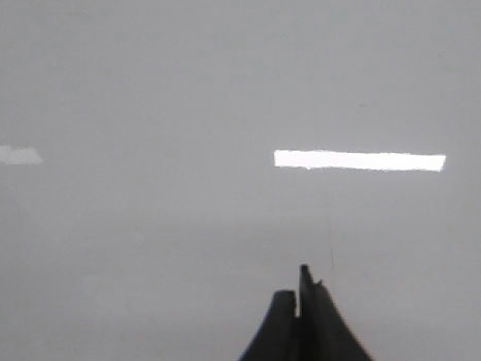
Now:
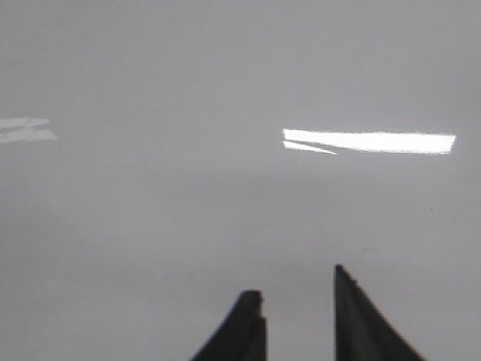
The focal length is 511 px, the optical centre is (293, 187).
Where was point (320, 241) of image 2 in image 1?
[311, 97]
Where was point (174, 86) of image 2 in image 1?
out of view
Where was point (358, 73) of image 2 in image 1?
out of view
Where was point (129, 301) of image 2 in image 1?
[87, 173]
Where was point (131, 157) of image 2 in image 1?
[91, 4]
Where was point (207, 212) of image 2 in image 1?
[179, 66]
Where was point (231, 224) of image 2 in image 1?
[207, 79]
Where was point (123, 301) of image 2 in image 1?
[80, 173]
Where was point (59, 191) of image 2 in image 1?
[7, 46]
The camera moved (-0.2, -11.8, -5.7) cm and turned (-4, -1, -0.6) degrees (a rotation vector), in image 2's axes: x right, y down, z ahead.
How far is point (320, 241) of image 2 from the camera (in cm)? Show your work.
Match in image 1: (311, 97)
Lens distortion: small
Corrected for the turn = (311, 97) rotated by (4, 1, 0.6) degrees = (321, 60)
Parallax in y = 60 - 241 = -181 px
Pixels from centre = 60 - 187 = -127 px
Depth = (focal length * move down - pixels from centre * move ahead) / parallax = (511 * (-11.8) - (-127) * (-5.7)) / (-181) = (-6029.8 - 723.9) / (-181) = -6753.7 / (-181) = 37.3 cm
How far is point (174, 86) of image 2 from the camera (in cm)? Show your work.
Match in image 1: out of view, so can't triangulate
Estimated depth ~ 37.2 cm
